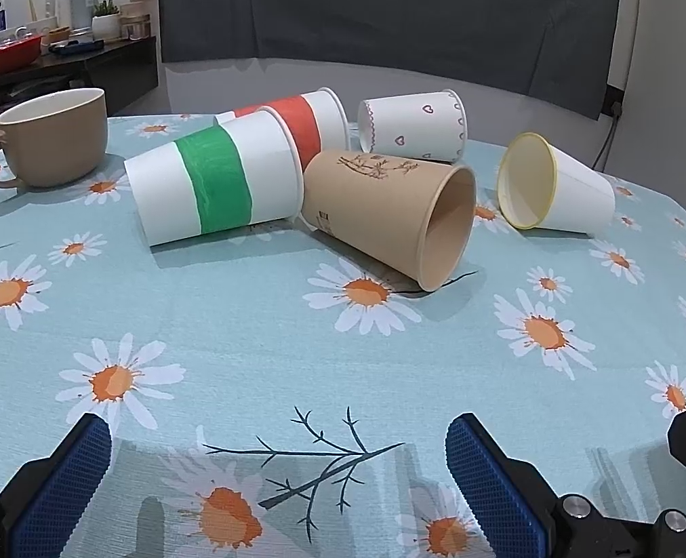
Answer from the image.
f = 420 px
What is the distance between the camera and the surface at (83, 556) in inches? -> 3.6 in
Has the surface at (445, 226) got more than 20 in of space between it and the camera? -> No
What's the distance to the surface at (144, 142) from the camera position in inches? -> 14.9 in
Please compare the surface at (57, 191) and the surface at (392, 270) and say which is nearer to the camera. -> The surface at (392, 270)
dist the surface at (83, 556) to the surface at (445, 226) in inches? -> 9.8 in
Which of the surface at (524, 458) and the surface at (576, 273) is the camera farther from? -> The surface at (576, 273)
